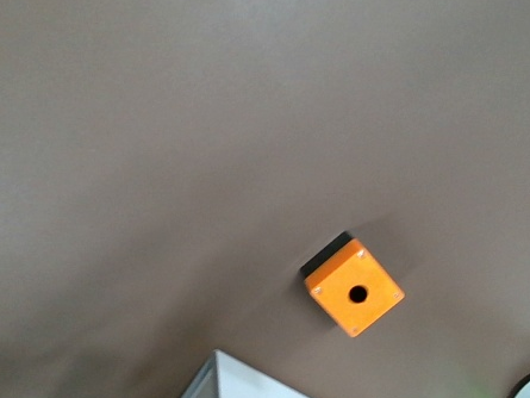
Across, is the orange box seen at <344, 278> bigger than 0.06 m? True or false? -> True.
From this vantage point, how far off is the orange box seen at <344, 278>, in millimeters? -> Approximately 480 mm.
